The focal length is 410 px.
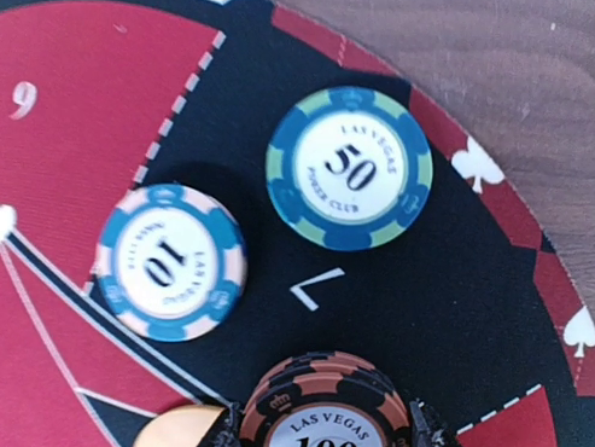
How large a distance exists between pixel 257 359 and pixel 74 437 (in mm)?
72

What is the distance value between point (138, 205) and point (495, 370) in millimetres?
105

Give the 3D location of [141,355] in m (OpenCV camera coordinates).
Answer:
(-0.045, 0.038, 0.108)

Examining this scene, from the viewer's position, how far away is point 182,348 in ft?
0.352

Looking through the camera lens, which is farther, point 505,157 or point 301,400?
point 505,157

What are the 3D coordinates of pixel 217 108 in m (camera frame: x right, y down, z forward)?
(-0.022, -0.032, 0.110)

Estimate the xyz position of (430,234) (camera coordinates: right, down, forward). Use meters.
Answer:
(0.035, 0.003, 0.103)

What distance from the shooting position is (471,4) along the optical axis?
0.108 m

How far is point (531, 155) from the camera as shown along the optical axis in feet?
0.342

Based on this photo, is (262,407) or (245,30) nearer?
(262,407)

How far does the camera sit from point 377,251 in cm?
10.4

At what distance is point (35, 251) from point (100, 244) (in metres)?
0.034

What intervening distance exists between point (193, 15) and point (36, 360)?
122 millimetres

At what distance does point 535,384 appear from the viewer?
0.321 feet

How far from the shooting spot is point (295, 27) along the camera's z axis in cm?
10.9

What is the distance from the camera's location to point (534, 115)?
10.5 cm

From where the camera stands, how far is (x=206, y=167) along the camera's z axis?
109 mm

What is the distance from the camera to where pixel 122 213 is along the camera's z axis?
100 millimetres

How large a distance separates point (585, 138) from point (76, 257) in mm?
160

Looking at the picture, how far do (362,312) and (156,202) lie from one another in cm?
6.0
